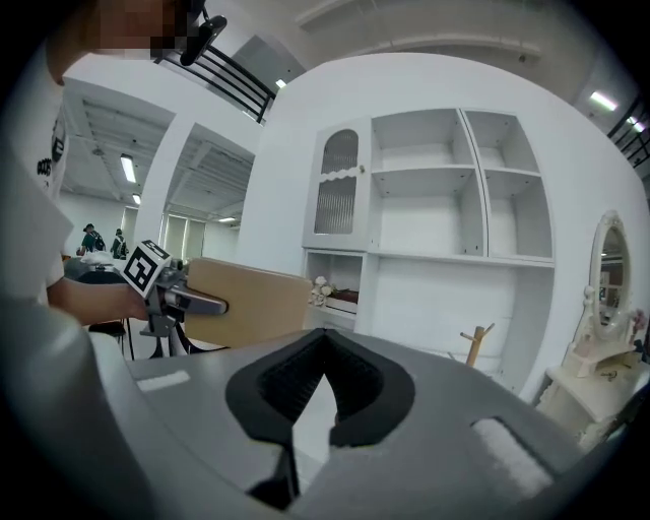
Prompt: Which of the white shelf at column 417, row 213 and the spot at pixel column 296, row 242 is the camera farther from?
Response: spot at pixel column 296, row 242

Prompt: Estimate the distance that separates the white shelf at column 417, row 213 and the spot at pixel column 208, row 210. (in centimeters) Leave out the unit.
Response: 635.8

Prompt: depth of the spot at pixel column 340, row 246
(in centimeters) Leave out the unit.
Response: 57.1

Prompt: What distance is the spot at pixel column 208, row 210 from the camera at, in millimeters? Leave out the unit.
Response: 4676

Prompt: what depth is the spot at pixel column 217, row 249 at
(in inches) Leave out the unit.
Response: 233.3

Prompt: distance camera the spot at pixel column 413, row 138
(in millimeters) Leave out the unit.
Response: 593

